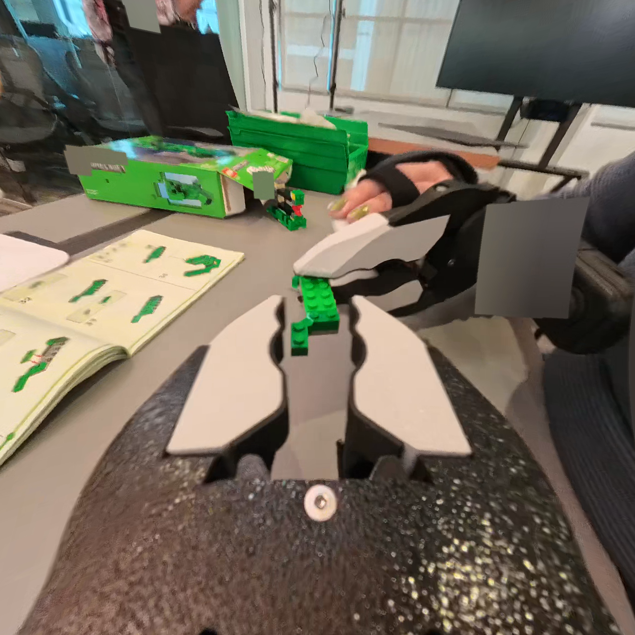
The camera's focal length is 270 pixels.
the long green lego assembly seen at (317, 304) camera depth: 0.139 m
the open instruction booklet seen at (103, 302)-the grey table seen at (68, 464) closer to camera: the grey table
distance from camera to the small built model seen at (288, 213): 0.471 m
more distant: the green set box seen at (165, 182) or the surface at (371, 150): the surface at (371, 150)
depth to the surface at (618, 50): 1.710 m
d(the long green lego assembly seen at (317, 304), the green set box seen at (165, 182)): 0.453 m
